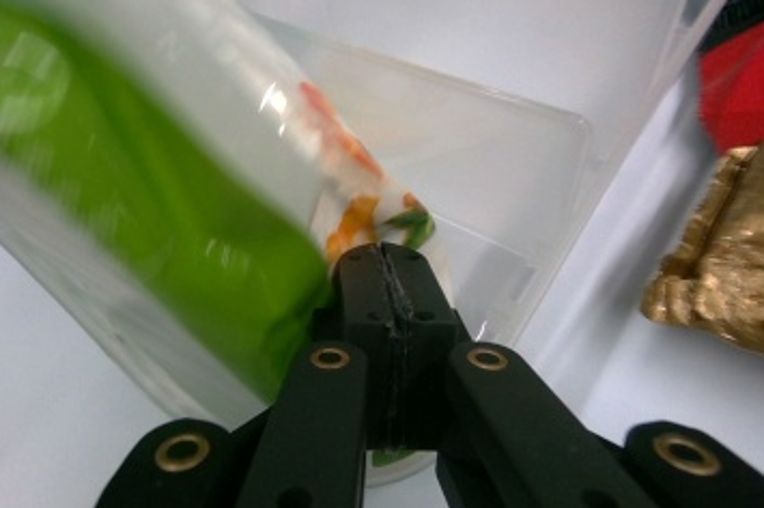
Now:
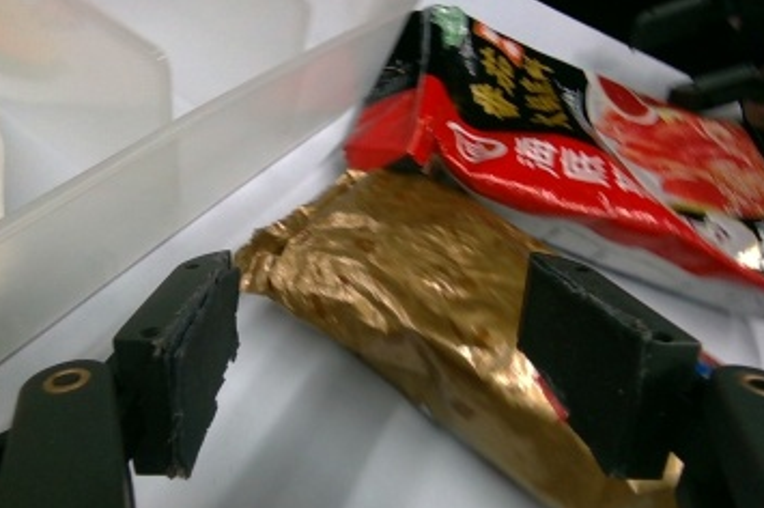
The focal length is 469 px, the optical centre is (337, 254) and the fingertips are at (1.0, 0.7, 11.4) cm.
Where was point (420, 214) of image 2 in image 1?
out of view
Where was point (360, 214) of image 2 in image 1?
out of view
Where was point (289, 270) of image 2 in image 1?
[717, 295]
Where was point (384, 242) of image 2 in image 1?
out of view
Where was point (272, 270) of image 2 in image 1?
[693, 297]
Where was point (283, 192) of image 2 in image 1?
[635, 188]
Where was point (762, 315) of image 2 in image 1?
out of view
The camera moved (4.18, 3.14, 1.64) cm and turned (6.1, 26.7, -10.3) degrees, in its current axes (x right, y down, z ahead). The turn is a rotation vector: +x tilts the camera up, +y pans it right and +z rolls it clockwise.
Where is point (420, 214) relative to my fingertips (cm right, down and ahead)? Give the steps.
In image 1: out of view, so can't triangulate
Depth by eye: about 15.0 cm
Right of the camera = (x - centre x) * depth / focal length = (420 - 337) * 15.0 / 469 = 2.7 cm
Down from the camera = (y - centre y) * depth / focal length = (214 - 254) * 15.0 / 469 = -1.3 cm
From the fingertips = (right, down, depth) - fingertips = (2.7, -1.3, 15.0) - (1.0, 0.7, 11.4) = (1.7, -2.0, 3.6) cm
Would the fingertips close on that exact spot? no
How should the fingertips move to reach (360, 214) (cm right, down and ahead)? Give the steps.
In image 1: out of view, so can't triangulate
Depth by eye: about 14.2 cm
Right of the camera = (x - centre x) * depth / focal length = (360 - 337) * 14.2 / 469 = 0.7 cm
Down from the camera = (y - centre y) * depth / focal length = (214 - 254) * 14.2 / 469 = -1.2 cm
From the fingertips = (right, down, depth) - fingertips = (0.7, -1.2, 14.2) - (1.0, 0.7, 11.4) = (-0.3, -1.9, 2.8) cm
Would the fingertips close on that exact spot? no
